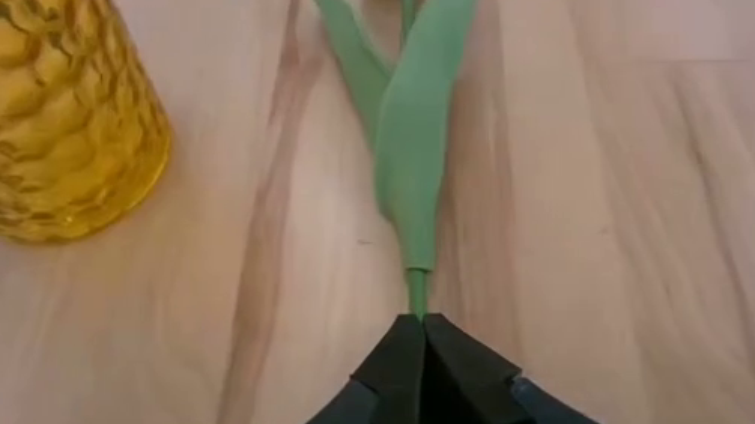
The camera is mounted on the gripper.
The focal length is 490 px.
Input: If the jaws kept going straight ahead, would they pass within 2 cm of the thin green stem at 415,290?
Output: yes
